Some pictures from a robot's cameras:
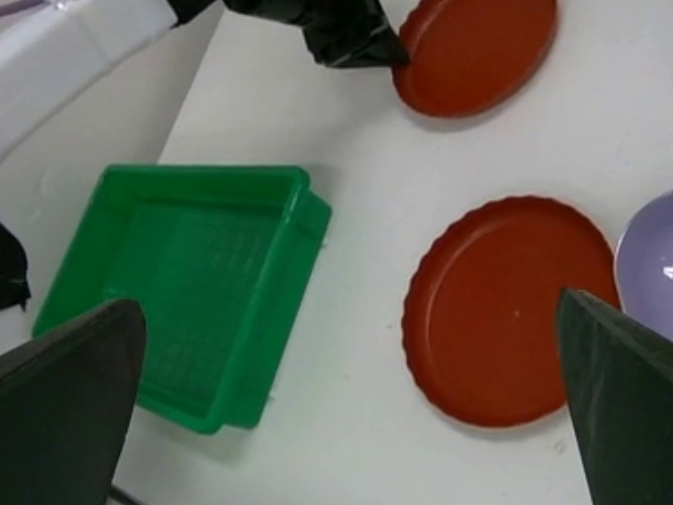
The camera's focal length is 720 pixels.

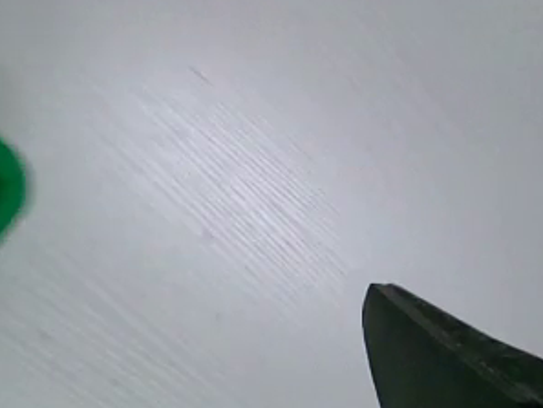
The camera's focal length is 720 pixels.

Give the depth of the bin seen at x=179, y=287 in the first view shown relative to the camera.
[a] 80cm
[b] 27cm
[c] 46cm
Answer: [a] 80cm
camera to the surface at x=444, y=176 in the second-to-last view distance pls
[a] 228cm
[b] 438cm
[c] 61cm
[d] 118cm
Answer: [c] 61cm
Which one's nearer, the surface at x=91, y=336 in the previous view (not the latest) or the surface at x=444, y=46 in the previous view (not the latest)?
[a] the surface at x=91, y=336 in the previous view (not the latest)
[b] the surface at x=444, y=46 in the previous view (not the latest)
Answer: [a] the surface at x=91, y=336 in the previous view (not the latest)
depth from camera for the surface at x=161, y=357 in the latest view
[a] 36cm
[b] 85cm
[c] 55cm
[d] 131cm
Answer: [a] 36cm
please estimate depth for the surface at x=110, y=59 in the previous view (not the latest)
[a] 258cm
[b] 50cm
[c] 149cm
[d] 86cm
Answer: [b] 50cm
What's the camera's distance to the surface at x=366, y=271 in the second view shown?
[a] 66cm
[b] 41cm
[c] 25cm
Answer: [b] 41cm
